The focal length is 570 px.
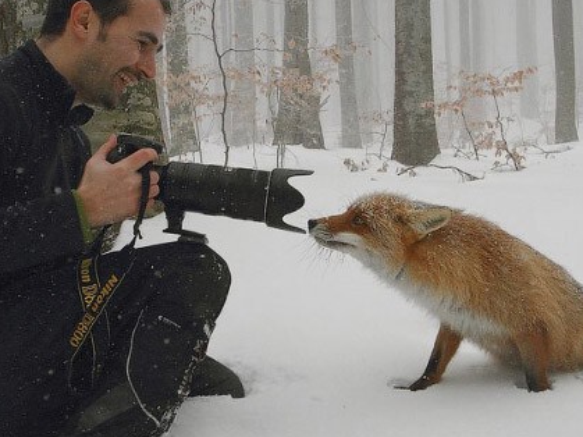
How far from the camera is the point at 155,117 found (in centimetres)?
434

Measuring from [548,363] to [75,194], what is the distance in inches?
86.9

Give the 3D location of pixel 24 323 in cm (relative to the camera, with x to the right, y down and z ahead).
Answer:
(-91, 36, 198)

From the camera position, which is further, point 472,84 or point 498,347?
point 472,84

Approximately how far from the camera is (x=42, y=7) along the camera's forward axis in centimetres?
364

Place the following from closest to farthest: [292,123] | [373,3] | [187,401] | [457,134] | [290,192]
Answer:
[290,192] < [187,401] < [292,123] < [457,134] < [373,3]

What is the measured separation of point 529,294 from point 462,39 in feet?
112

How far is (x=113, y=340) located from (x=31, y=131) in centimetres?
83

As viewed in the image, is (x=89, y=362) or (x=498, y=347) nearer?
(x=89, y=362)

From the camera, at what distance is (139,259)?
218cm

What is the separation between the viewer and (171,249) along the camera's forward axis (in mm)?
2172

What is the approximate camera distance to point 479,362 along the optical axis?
315cm

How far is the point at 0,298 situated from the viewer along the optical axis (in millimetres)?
2054

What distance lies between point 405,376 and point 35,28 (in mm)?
3076

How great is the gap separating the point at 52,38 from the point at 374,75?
46781 mm

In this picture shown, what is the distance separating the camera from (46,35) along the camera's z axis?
2.29 meters

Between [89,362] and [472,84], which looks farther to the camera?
[472,84]

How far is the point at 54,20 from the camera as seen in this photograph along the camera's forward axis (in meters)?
2.27

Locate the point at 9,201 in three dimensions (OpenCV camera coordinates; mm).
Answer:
(-1005, -63, 2055)

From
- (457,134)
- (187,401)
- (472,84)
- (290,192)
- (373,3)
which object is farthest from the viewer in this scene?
(373,3)

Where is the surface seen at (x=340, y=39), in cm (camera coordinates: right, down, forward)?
(164, -600, 1896)

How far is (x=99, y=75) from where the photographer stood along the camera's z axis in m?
2.27

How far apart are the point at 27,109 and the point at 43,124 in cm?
10
